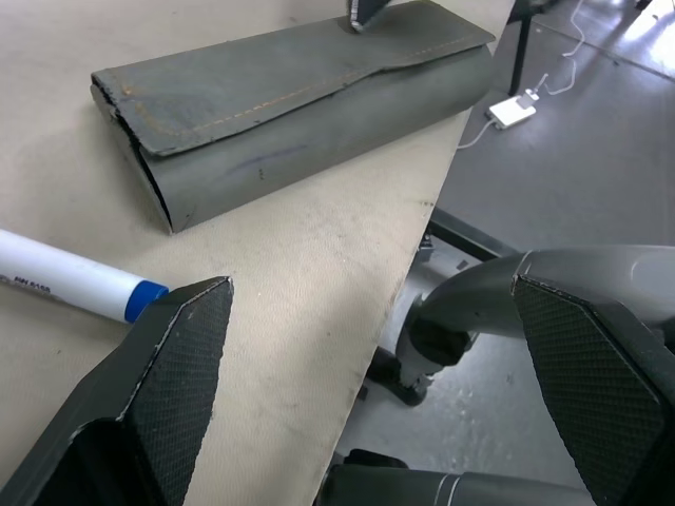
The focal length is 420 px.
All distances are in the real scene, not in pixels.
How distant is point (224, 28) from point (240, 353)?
15.3 centimetres

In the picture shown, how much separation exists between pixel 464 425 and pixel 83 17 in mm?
920

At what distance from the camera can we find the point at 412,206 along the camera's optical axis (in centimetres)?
16.6

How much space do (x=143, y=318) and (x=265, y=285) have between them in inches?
2.48

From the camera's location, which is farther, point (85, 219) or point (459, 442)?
point (459, 442)

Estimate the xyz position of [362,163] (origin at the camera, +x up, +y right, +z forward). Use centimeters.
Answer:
(3.6, 1.0, 17.1)

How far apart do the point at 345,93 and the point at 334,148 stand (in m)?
0.021

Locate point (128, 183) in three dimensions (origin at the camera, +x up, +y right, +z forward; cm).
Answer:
(2.3, -7.2, 14.3)

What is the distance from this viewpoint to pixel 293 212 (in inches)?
6.00

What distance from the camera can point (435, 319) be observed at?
571mm

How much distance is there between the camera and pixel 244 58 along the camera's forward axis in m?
0.157

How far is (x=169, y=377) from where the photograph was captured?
0.221ft

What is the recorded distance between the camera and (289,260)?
142 millimetres

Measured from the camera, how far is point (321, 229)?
0.151 meters

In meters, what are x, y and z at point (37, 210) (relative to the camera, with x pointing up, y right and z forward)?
(0.013, -0.096, 0.132)

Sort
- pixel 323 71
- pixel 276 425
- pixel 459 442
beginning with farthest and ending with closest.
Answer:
pixel 459 442 > pixel 323 71 > pixel 276 425

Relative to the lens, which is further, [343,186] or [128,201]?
[343,186]

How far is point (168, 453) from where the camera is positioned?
0.066 meters

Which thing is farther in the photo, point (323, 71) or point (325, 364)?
point (323, 71)

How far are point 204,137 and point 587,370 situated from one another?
0.386 ft

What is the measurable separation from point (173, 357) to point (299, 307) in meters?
0.067

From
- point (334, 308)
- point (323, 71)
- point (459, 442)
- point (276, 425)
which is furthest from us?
point (459, 442)

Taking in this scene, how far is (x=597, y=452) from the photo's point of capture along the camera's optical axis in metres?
0.070
